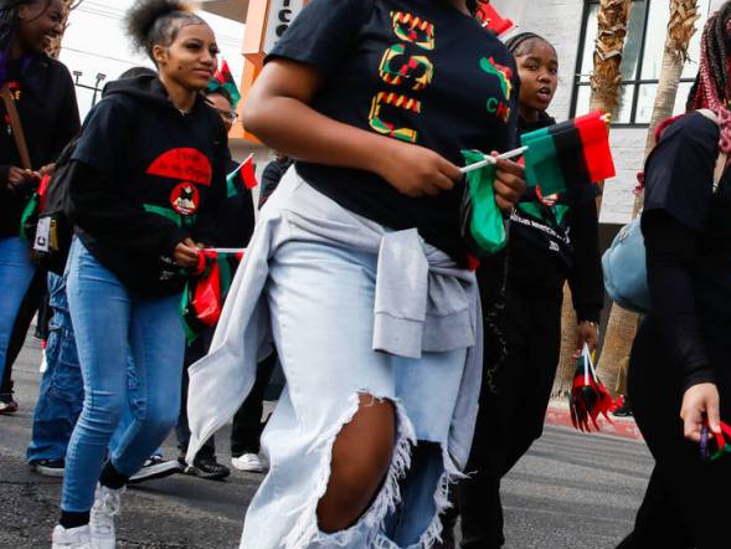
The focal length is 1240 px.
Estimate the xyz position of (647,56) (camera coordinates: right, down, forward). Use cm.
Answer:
(494, -382, 2176)

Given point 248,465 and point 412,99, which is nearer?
point 412,99

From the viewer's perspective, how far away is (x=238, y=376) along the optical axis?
268cm

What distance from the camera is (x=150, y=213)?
14.0ft

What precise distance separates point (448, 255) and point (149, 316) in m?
1.84

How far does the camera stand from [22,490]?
5.38 m

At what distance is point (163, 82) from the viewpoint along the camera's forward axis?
453cm

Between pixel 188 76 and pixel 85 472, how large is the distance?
1.47 m

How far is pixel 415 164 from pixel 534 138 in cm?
37

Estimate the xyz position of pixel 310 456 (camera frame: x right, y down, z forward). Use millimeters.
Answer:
(-107, 356, 2441)

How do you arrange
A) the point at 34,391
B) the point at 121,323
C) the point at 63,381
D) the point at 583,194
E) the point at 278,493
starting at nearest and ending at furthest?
the point at 278,493 → the point at 121,323 → the point at 583,194 → the point at 63,381 → the point at 34,391

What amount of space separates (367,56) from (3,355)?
278cm

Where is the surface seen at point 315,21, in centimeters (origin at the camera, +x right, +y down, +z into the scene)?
(-11, -54, 265)

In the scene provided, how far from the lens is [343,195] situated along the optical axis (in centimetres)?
262

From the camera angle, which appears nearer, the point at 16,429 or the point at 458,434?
the point at 458,434

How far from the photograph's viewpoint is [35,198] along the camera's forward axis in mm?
4861

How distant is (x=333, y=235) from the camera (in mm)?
2579

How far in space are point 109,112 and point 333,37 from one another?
1.81 meters

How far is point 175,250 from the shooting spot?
418cm

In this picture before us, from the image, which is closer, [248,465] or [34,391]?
[248,465]

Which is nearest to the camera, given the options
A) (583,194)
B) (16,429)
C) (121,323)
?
(121,323)

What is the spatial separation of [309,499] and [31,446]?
380 cm

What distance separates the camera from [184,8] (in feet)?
15.8
